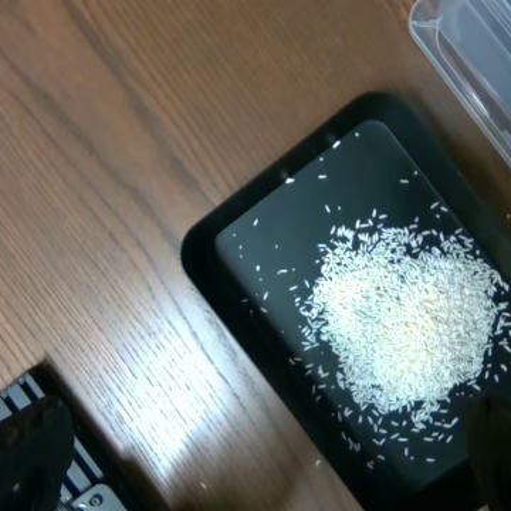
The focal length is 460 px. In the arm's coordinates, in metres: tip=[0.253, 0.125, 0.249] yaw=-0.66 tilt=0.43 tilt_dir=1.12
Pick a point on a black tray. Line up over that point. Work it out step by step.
Black tray: pixel (369, 163)
Going straight down, the gripper lands at: (295, 286)
Error right in the picture ≈ 0.054 m
Error up in the picture ≈ 0.092 m
Picture right, in the arm's axes = (cos(yaw), sin(yaw)) = (cos(-0.66), sin(-0.66)) = (0.790, -0.613)
Picture up, in the arm's axes = (-sin(yaw), cos(yaw)) = (0.613, 0.790)
Move = error right × picture right + error up × picture up = 0.054 × (0.790, -0.613) + 0.092 × (0.613, 0.790) = (0.099, 0.040) m
New position = tip + move = (0.253, 0.125) + (0.099, 0.040) = (0.352, 0.165) m
Distance to move = √(0.099² + 0.040²) = 0.107 m
Lined up already (within 0.02 m)? 0.107 ≥ 0.02, so no
